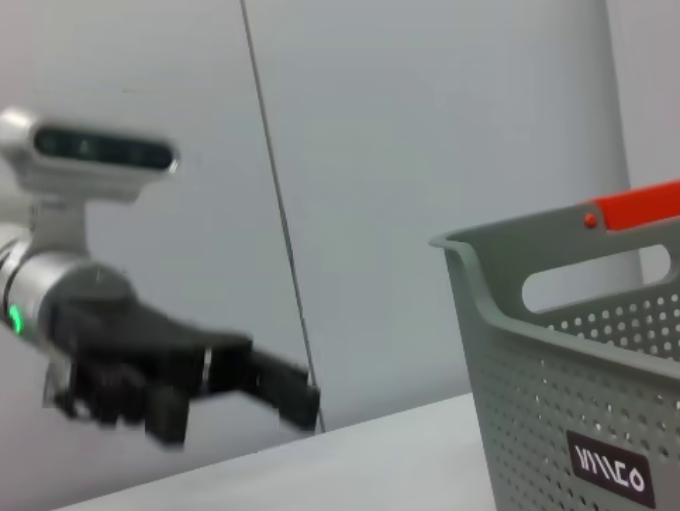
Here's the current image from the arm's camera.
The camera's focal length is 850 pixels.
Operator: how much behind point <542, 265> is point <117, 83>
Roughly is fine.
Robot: 20cm
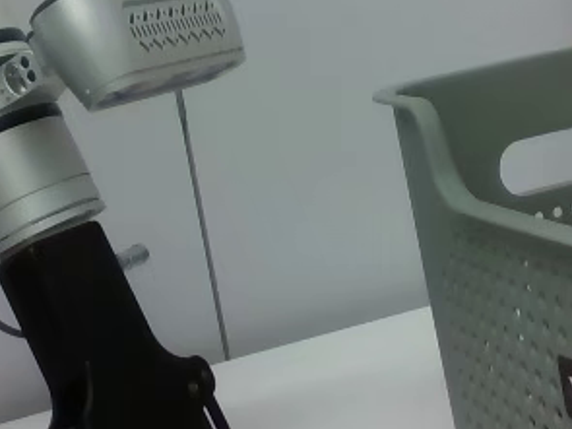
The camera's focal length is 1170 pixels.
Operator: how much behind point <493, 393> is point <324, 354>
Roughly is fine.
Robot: 32cm
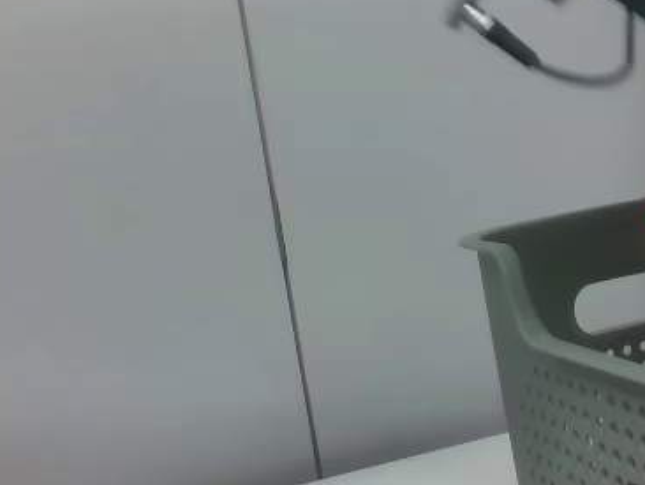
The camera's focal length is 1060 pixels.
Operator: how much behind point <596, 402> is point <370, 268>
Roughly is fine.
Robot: 43cm
